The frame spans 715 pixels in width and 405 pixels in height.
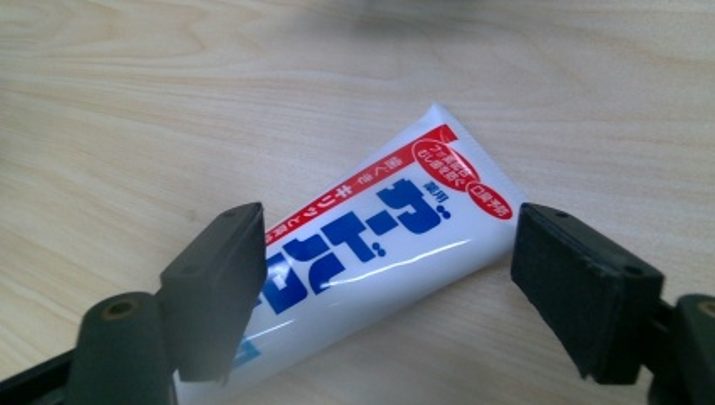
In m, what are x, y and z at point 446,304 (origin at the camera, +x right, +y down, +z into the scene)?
(0.031, 0.036, 0.127)

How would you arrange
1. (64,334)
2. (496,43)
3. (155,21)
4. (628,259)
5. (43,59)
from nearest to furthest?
(628,259) → (496,43) → (64,334) → (155,21) → (43,59)

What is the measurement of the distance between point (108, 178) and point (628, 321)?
9.08 inches

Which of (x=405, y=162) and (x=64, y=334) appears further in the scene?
(x=64, y=334)

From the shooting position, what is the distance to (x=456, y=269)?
11.4 centimetres

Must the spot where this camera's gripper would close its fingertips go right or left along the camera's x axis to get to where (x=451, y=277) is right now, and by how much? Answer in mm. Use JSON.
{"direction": "right", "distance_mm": 21}

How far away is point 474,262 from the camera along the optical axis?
11.4cm

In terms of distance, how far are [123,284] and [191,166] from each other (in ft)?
0.22

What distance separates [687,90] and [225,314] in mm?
153

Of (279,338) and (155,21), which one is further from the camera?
(155,21)

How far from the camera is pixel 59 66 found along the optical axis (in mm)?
243

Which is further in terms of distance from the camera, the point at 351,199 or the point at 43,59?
the point at 43,59

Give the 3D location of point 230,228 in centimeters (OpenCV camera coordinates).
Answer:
(-2.9, 0.6, 8.4)

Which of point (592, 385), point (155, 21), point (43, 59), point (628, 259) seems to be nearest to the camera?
point (628, 259)

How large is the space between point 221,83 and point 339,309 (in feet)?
0.45

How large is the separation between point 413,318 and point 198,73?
166 millimetres

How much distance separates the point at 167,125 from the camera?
0.637 ft

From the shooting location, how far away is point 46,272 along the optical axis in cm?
19.8

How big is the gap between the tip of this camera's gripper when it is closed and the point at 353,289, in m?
0.02

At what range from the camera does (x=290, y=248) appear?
0.396 feet

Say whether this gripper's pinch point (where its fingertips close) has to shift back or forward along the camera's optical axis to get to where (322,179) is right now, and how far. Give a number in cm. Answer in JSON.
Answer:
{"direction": "forward", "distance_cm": 4.3}

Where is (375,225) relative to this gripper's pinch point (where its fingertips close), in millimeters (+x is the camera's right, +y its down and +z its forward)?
(-3, 1, 6)

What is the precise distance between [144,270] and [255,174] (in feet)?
0.24

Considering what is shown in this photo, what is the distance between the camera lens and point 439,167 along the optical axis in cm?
12.2

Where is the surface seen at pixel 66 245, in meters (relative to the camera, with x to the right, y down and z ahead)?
(-0.158, 0.024, 0.198)

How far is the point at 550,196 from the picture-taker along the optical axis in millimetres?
124

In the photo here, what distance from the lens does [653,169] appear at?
116 mm
